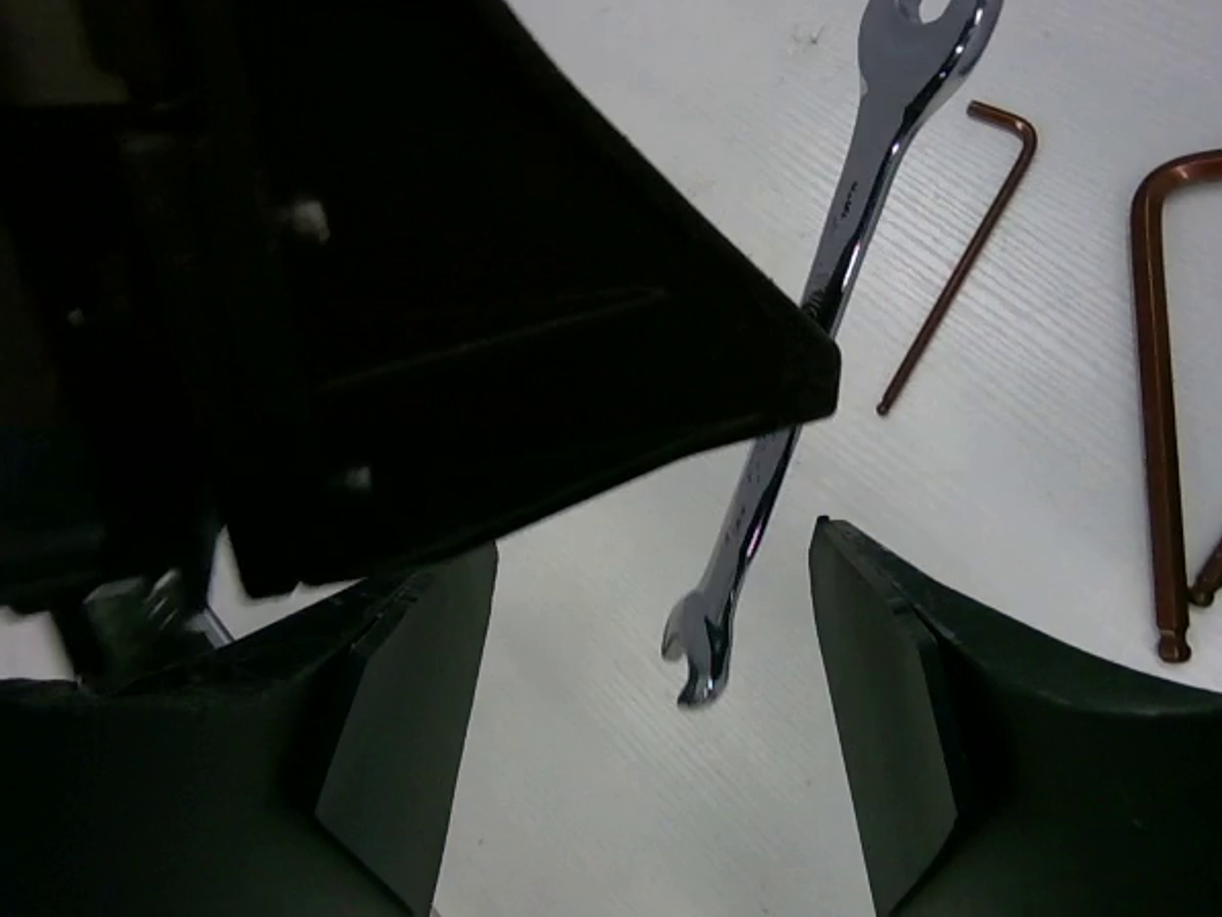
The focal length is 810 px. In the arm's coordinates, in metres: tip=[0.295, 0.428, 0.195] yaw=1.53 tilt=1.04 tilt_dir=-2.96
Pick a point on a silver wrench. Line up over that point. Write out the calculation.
Silver wrench: at (915, 62)
Where the gripper would land: (648, 535)
Gap right in the picture ~ 0.053 m
Gap up in the picture ~ 0.067 m
Picture right, in the arm's axes = (cos(yaw), sin(yaw)) = (cos(1.53), sin(1.53)) = (0.041, 0.999)
Picture up, in the arm's axes = (-sin(yaw), cos(yaw)) = (-0.999, 0.041)
Move = gap right * picture right + gap up * picture up = 0.053 * (0.041, 0.999) + 0.067 * (-0.999, 0.041) = (-0.065, 0.056) m
Target = tip + move = (0.295, 0.428) + (-0.065, 0.056) = (0.230, 0.484) m
Distance to move = sqrt((-0.065)**2 + 0.056**2) = 0.086 m
Lined up before moving (within 0.02 m)? 0.086 >= 0.02, so no
